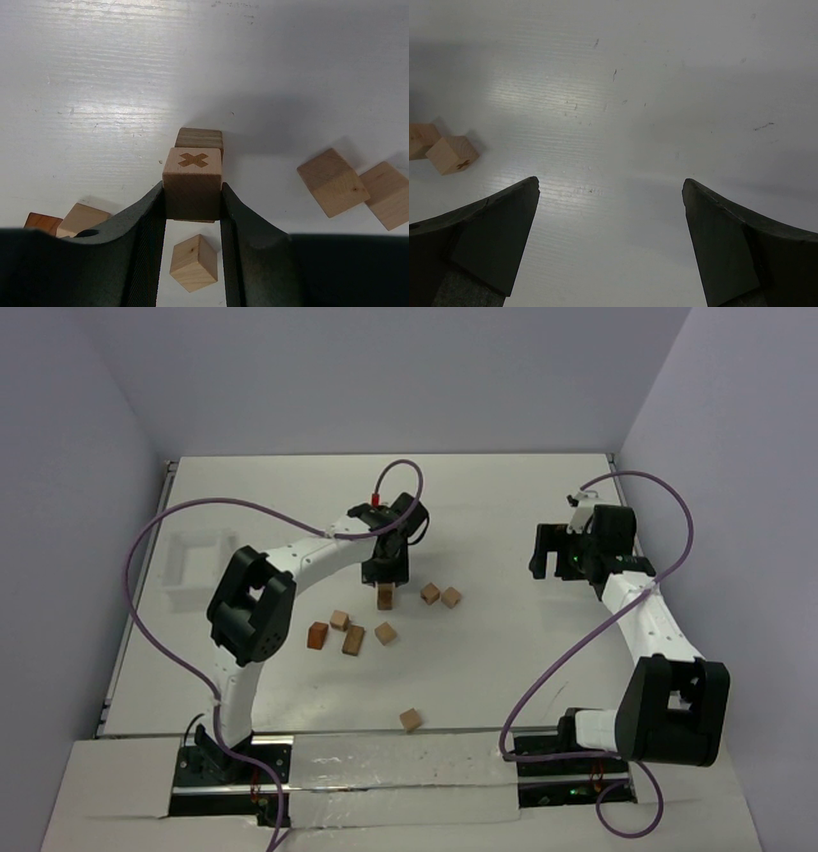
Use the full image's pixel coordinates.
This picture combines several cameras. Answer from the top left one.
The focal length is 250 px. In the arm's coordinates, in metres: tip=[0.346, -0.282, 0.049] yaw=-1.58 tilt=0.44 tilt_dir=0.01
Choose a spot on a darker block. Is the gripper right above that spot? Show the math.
Darker block: pixel (199, 137)
Spot straight below the gripper: (193, 184)
Error right in the image ~ 0.003 m
Error up in the image ~ 0.020 m
Image right, in the arm's axes = (cos(yaw), sin(yaw)) = (cos(-1.58), sin(-1.58)) = (-0.009, -1.000)
Image up, in the arm's axes = (-sin(yaw), cos(yaw)) = (1.000, -0.009)
Move = error right * image right + error up * image up = 0.003 * (-0.009, -1.000) + 0.020 * (1.000, -0.009) = (0.020, -0.003) m
Target = tip + move = (0.346, -0.282) + (0.020, -0.003) = (0.366, -0.285) m
Distance to move = sqrt(0.020**2 + (-0.003)**2) = 0.02022 m
Lined up (within 0.02 m)? 0.02022 >= 0.02, so no
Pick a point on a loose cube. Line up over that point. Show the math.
Loose cube: pixel (193, 262)
Spot straight below the gripper: (193, 184)
Error right in the image ~ -0.002 m
Error up in the image ~ -0.081 m
Image right, in the arm's axes = (cos(yaw), sin(yaw)) = (cos(-1.58), sin(-1.58)) = (-0.009, -1.000)
Image up, in the arm's axes = (-sin(yaw), cos(yaw)) = (1.000, -0.009)
Move = error right * image right + error up * image up = -0.002 * (-0.009, -1.000) + (-0.081) * (1.000, -0.009) = (-0.081, 0.003) m
Target = tip + move = (0.346, -0.282) + (-0.081, 0.003) = (0.265, -0.279) m
Distance to move = sqrt((-0.081)**2 + 0.003**2) = 0.081 m
Lined up before the move (within 0.02 m)? 0.081 >= 0.02, so no
